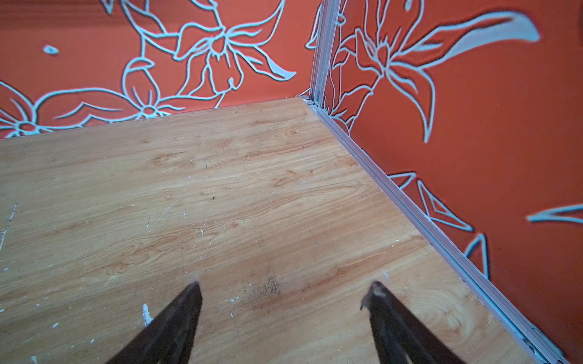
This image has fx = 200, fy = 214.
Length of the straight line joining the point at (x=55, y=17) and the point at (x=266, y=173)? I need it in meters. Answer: approx 0.453m
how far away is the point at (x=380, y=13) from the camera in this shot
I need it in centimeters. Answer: Somewhere near 39.1cm.
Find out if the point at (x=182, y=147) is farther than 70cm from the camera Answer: no
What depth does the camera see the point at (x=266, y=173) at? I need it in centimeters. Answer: Looks like 38.1cm.
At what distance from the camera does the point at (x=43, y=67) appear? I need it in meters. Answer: 0.393m, roughly.
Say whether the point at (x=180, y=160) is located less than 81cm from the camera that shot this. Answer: yes
